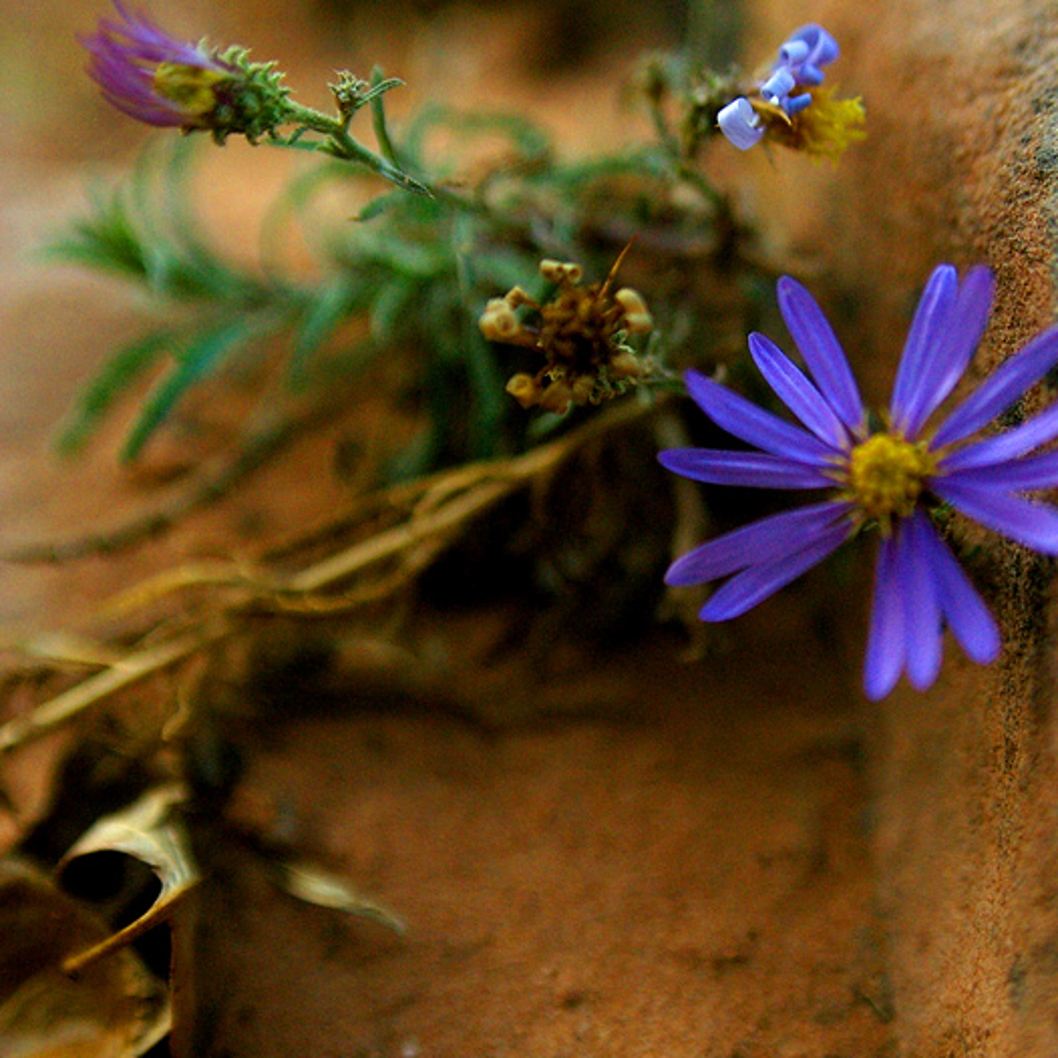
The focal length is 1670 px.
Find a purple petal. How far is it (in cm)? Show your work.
Position in the image: (767, 544)
Endpoints: (666, 576), (851, 515)
Apparent size = √((851 − 666)² + (576 − 515)²) = 195 px
Real size ≈ 1.4 cm
Distance from the camera = focal length × real size / apparent size = 1670 × 1.4 / 195 = 12.0 cm
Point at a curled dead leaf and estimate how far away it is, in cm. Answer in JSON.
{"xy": [139, 894], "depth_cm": 14.1}
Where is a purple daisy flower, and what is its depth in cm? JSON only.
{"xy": [890, 473], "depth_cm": 12.0}
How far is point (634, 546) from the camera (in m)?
0.158
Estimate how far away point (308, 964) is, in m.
0.139
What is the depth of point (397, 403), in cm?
17.8
